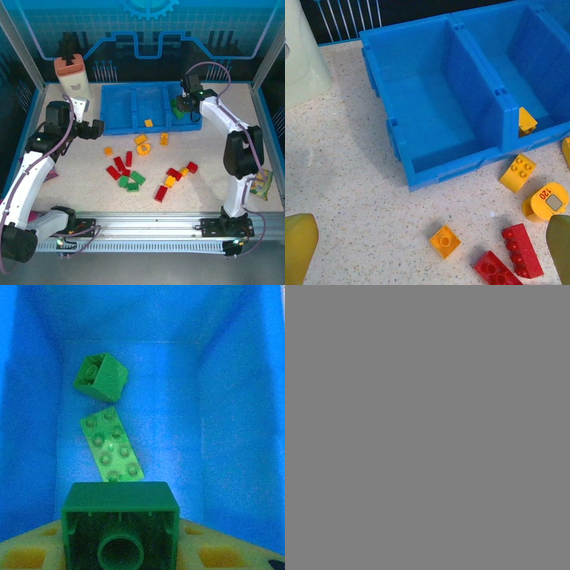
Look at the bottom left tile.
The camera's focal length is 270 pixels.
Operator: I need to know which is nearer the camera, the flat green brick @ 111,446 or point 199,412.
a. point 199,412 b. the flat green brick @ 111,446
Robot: b. the flat green brick @ 111,446
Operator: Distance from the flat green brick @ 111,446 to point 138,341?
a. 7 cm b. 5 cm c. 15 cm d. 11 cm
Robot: d. 11 cm
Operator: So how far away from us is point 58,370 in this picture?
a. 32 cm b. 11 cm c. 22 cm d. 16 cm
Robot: c. 22 cm
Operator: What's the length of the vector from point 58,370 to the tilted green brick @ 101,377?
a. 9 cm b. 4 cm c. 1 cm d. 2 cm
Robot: b. 4 cm
